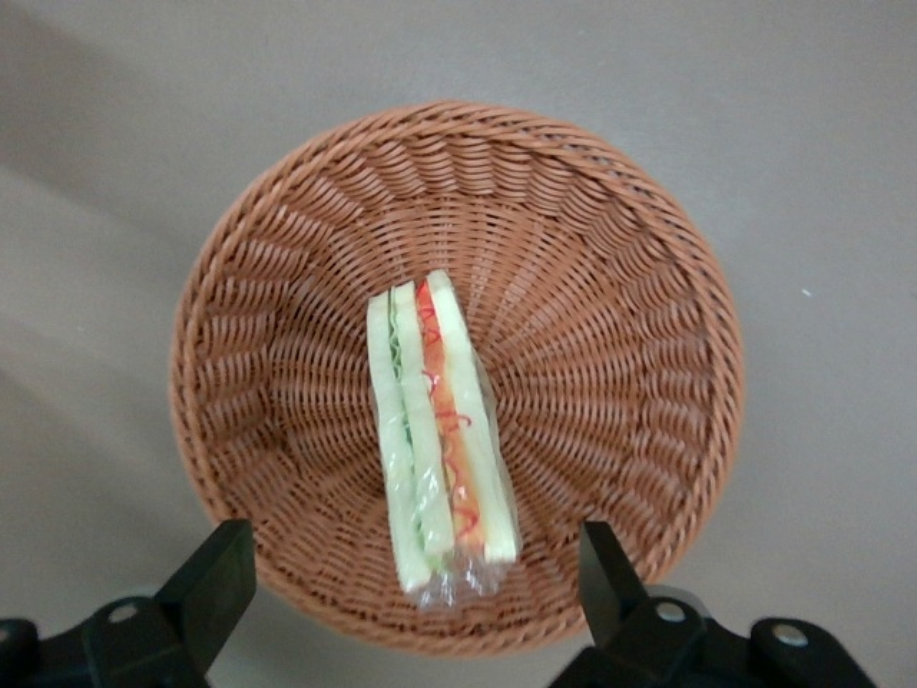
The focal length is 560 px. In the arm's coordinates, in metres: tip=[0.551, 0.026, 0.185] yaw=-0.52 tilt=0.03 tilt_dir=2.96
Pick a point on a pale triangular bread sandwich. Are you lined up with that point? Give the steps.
Pale triangular bread sandwich: pixel (437, 437)
Where the gripper would land: (439, 438)
Error right in the picture ≈ -0.001 m
Error up in the picture ≈ 0.000 m
Picture right, in the arm's axes = (cos(yaw), sin(yaw)) = (cos(-0.52), sin(-0.52)) = (0.868, -0.497)
Picture up, in the arm's axes = (-sin(yaw), cos(yaw)) = (0.497, 0.868)
Move = error right × picture right + error up × picture up = -0.001 × (0.868, -0.497) + 0.000 × (0.497, 0.868) = (-0.001, 0.000) m
New position = tip + move = (0.551, 0.026) + (-0.001, 0.000) = (0.550, 0.026) m
Length of the move = √((-0.001)² + 0.000²) = 0.001 m
Lined up (within 0.02 m)? 0.001 < 0.02, so yes
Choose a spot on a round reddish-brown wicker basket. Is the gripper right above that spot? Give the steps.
Round reddish-brown wicker basket: pixel (602, 287)
Where the gripper would land: (439, 438)
Error right in the picture ≈ 0.088 m
Error up in the picture ≈ 0.060 m
Picture right, in the arm's axes = (cos(yaw), sin(yaw)) = (cos(-0.52), sin(-0.52)) = (0.868, -0.497)
Picture up, in the arm's axes = (-sin(yaw), cos(yaw)) = (0.497, 0.868)
Move = error right × picture right + error up × picture up = 0.088 × (0.868, -0.497) + 0.060 × (0.497, 0.868) = (0.106, 0.008) m
New position = tip + move = (0.551, 0.026) + (0.106, 0.008) = (0.657, 0.034) m
Length of the move = √(0.106² + 0.008²) = 0.106 m
Lined up (within 0.02 m)? 0.106 ≥ 0.02, so no
